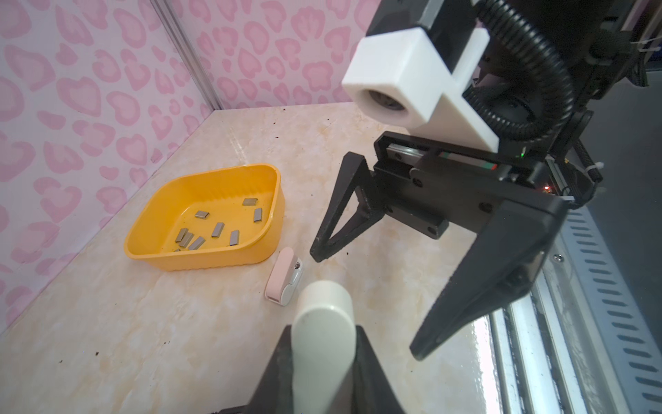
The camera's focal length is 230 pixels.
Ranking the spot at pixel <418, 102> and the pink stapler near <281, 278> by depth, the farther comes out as the pink stapler near <281, 278>.
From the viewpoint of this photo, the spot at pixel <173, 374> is 28.6 cm away.
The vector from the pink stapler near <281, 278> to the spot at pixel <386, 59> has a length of 26.8 cm.
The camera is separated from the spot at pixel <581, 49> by 11.9 cm.
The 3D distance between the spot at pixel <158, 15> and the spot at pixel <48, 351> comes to 72.4 cm.
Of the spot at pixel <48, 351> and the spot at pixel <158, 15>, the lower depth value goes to the spot at pixel <48, 351>.
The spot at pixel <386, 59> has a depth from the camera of 8.0 cm.
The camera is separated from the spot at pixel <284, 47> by 62.3 cm.
